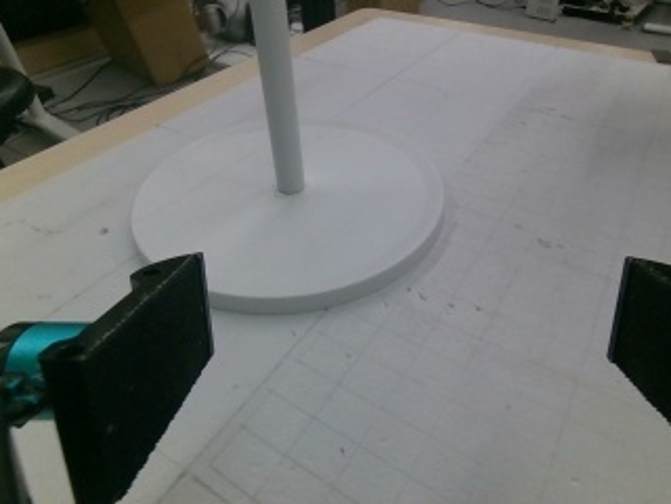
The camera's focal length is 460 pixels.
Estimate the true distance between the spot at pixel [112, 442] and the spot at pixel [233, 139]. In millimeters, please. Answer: 334 millimeters
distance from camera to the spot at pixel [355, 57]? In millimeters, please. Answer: 536 millimeters
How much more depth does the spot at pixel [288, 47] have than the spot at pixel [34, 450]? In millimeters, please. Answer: 59 millimeters
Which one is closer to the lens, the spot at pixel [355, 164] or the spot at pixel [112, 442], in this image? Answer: The spot at pixel [112, 442]
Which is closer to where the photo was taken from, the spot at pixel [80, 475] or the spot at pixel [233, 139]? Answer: The spot at pixel [80, 475]
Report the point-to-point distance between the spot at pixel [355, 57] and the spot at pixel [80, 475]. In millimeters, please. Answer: 543 millimeters
